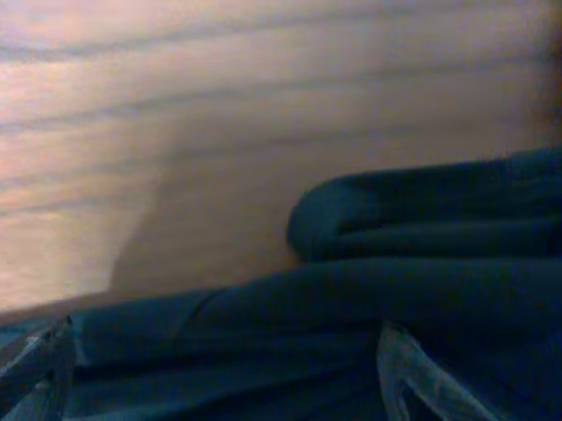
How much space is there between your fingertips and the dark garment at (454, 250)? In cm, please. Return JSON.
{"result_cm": 6.4}

